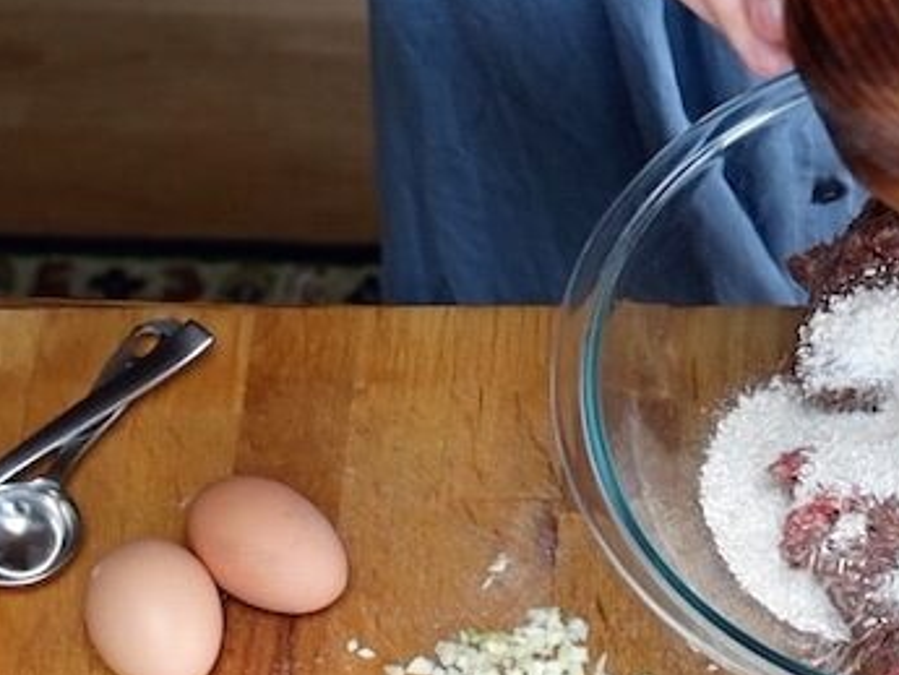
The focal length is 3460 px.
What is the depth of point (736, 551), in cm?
111.7
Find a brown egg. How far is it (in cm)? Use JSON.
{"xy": [267, 543], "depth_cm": 114.4}
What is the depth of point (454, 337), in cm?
122.4
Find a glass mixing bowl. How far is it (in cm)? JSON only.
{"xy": [741, 327], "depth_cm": 119.8}
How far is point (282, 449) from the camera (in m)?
1.199
